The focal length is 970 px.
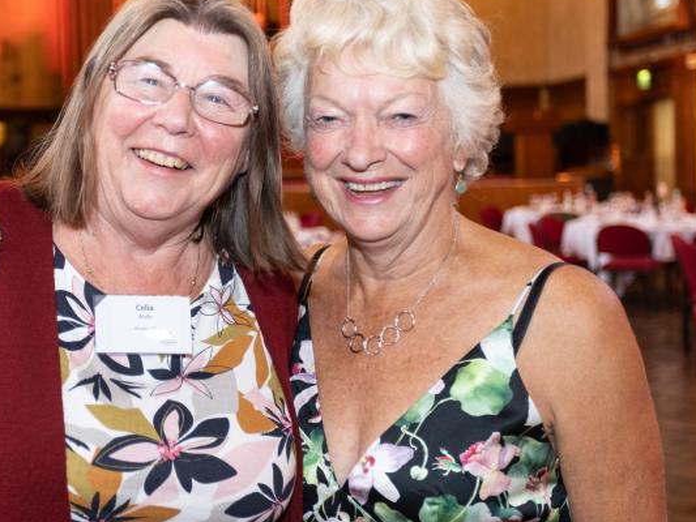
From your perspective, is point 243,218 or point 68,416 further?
point 243,218

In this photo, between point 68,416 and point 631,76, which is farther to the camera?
point 631,76

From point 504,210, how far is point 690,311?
5.53 meters

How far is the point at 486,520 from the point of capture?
1.41 metres

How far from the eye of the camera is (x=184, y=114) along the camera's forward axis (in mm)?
1431

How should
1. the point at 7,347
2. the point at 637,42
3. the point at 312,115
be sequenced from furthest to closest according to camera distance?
the point at 637,42 → the point at 312,115 → the point at 7,347

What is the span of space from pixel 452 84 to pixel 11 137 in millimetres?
16284

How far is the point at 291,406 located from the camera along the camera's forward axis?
153 cm

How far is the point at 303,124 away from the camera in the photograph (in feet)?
5.30

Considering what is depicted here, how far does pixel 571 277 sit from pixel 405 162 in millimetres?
303

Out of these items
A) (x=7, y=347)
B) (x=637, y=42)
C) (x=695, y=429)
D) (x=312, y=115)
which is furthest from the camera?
(x=637, y=42)

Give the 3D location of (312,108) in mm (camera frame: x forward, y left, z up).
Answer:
(1566, 58, 244)

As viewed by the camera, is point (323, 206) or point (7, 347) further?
point (323, 206)

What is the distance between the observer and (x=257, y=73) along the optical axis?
5.01 feet

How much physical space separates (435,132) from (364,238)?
7.8 inches

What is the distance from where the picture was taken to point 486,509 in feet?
4.62

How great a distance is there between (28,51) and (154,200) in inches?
676

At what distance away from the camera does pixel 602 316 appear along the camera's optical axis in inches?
55.1

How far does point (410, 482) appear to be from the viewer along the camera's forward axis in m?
1.41

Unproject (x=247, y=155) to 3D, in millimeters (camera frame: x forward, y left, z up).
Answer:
(1625, 169, 177)

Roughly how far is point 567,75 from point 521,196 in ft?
13.1

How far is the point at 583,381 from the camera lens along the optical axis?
54.4 inches

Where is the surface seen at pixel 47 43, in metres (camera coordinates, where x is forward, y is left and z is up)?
(17.51, 5.51, 4.00)
